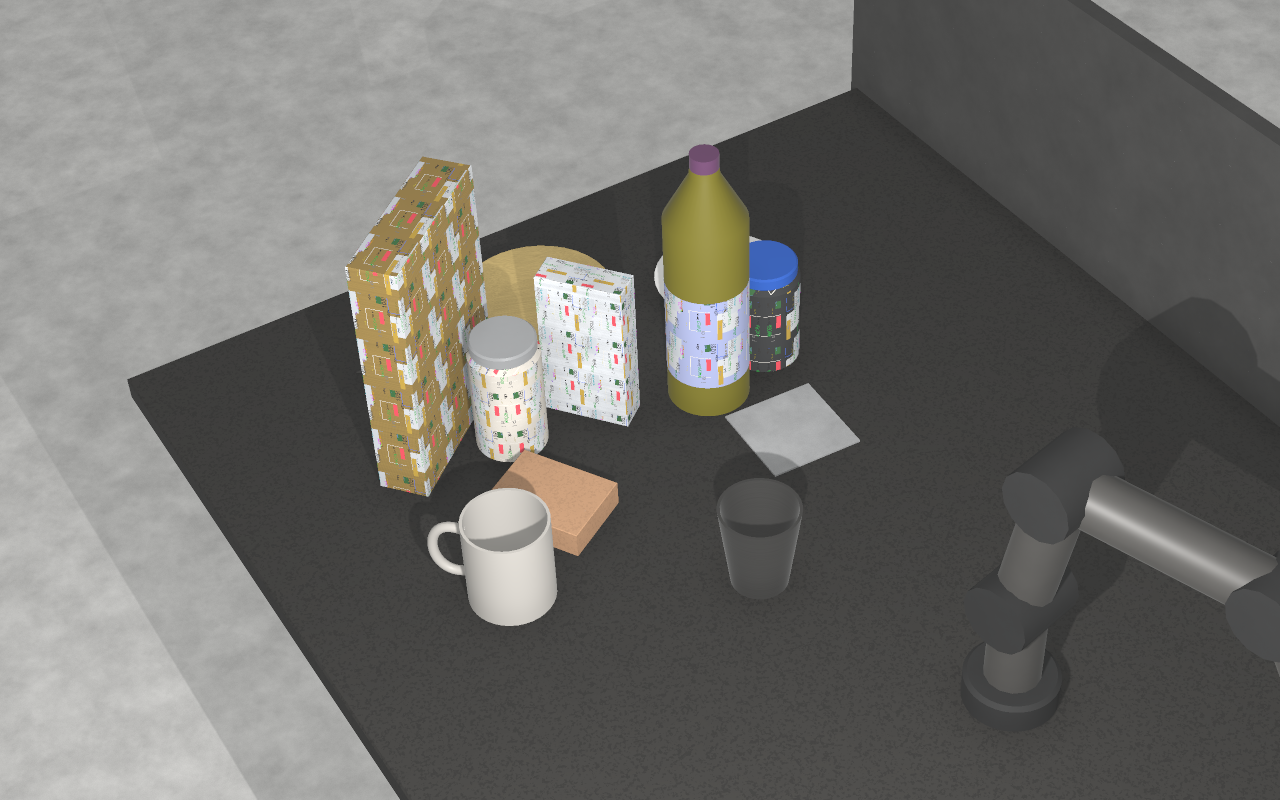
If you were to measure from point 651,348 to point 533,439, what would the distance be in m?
0.21

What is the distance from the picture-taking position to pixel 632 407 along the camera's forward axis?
2299 mm

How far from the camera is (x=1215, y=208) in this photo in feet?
7.27

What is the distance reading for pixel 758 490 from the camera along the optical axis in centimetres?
210.4

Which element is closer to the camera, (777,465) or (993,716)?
(993,716)

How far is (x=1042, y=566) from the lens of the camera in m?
1.84

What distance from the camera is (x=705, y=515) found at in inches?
86.59

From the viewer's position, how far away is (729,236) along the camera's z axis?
7.065 feet

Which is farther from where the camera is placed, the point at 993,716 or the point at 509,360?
the point at 509,360

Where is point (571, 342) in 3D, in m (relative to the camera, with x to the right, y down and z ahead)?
(-0.071, -0.059, 2.247)

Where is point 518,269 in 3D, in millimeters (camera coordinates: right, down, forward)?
(-139, -149, 2484)

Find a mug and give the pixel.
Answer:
(508, 574)

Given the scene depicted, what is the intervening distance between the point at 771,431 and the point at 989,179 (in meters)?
0.49

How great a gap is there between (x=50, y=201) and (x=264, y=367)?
1541 millimetres

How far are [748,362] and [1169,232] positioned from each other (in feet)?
1.53

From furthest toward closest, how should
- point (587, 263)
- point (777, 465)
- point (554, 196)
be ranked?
point (554, 196), point (587, 263), point (777, 465)

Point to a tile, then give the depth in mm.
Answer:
(792,429), 2284 mm

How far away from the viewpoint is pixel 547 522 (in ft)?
6.76

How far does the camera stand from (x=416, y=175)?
2.15m
